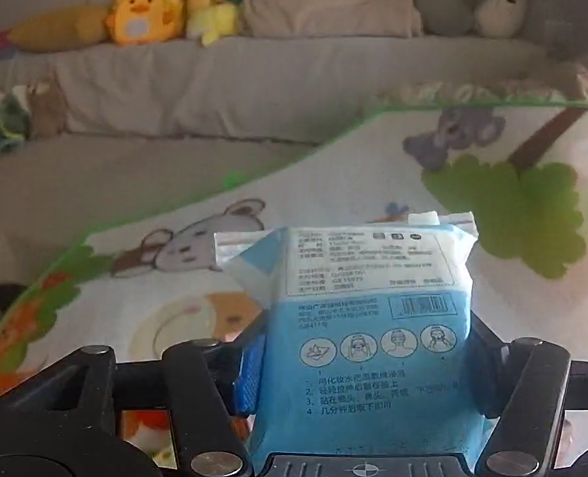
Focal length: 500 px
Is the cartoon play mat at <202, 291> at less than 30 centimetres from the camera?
No
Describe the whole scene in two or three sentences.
A black gripper holds a light blue packet printed with Chinese text, a barcode and four round illustrations. Behind it is a pale mat with colourful cartoon animals and trees and a green edge. Further back, soft toys sit along a beige sofa.
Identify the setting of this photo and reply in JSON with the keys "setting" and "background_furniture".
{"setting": "indoor room", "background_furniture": "sofa"}
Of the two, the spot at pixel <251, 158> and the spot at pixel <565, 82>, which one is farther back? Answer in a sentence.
Between the spot at pixel <251, 158> and the spot at pixel <565, 82>, the more distant from the lens is the spot at pixel <251, 158>.
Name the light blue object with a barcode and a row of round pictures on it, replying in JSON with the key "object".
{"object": "packet"}
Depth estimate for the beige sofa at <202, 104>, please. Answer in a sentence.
From the viewpoint of this photo, the beige sofa at <202, 104> is 137.4 centimetres away.
